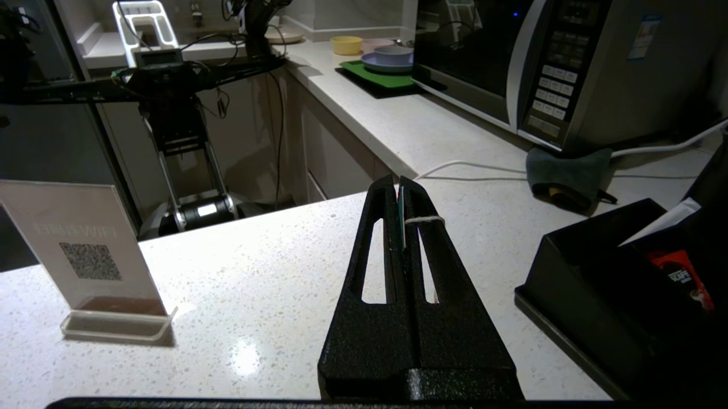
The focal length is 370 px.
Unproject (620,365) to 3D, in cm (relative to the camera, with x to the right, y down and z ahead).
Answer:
(20.7, 12.4, 29.7)

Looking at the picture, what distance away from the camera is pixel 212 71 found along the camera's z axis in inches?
45.37

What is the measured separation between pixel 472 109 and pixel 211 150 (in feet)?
2.93

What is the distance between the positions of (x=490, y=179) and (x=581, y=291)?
1.003ft

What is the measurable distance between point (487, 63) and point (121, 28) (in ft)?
3.49

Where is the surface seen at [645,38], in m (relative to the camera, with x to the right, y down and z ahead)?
(0.414, -0.256, 0.541)

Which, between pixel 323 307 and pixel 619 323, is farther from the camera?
pixel 323 307

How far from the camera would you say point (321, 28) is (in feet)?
4.71

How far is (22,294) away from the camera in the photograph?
15.32 inches

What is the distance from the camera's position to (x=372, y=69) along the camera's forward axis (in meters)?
1.06

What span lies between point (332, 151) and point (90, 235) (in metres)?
0.81

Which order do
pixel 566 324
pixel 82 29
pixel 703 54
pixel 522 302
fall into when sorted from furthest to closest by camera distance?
pixel 82 29 → pixel 703 54 → pixel 522 302 → pixel 566 324

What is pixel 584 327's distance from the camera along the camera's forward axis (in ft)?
1.05

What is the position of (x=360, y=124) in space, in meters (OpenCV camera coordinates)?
(-0.008, -0.184, 0.787)

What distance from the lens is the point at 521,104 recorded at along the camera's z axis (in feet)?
2.08

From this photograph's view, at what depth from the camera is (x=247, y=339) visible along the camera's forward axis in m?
0.35

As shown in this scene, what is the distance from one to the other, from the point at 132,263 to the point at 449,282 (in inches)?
12.62

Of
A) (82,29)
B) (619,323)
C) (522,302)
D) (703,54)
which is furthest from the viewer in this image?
(82,29)

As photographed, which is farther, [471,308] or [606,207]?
[606,207]

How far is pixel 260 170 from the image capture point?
1.75 metres

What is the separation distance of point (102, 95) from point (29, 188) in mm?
1002

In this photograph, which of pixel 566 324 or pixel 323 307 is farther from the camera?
pixel 323 307

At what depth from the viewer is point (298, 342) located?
349 millimetres
